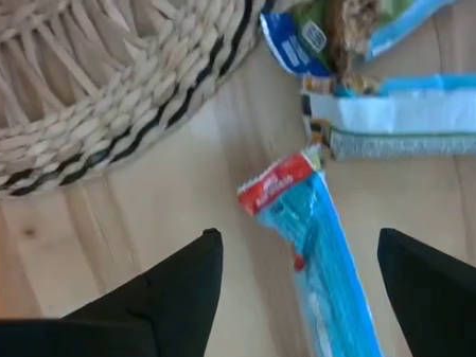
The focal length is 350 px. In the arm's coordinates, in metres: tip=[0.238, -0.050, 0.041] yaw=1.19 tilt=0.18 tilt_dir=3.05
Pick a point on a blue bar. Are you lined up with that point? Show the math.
Blue bar: at (316, 254)
Spot straight below the gripper: (305, 222)
Gap right in the picture ≈ 0.005 m
Gap up in the picture ≈ -0.013 m
Picture right, in the arm's axes = (cos(yaw), sin(yaw)) = (cos(1.19), sin(1.19)) = (0.372, 0.928)
Picture up, in the arm's axes = (-sin(yaw), cos(yaw)) = (-0.928, 0.372)
Move = gap right × picture right + gap up × picture up = 0.005 × (0.372, 0.928) + (-0.013) × (-0.928, 0.372) = (0.014, 0.000) m
Target = tip + move = (0.238, -0.050) + (0.014, 0.000) = (0.252, -0.050) m
Length of the move = √(0.014² + 0.000²) = 0.014 m
Lined up (within 0.02 m)? 0.014 < 0.02, so yes
